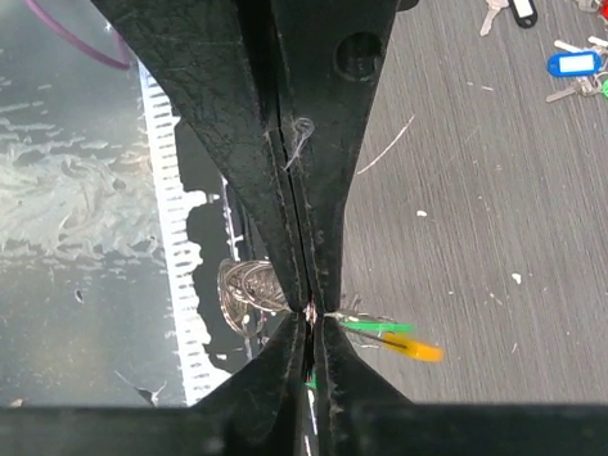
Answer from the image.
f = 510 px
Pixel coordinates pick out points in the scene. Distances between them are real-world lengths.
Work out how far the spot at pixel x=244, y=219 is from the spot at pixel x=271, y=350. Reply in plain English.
The distance of the spot at pixel x=244, y=219 from the spot at pixel x=271, y=350 is about 15.4in.
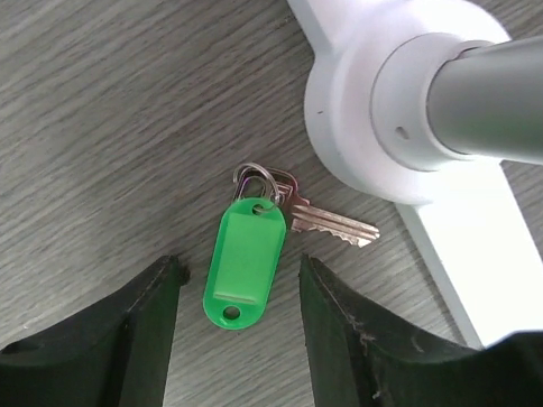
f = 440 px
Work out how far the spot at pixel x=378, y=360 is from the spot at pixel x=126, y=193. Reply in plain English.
The distance of the spot at pixel x=378, y=360 from the spot at pixel x=126, y=193 is about 4.0in.
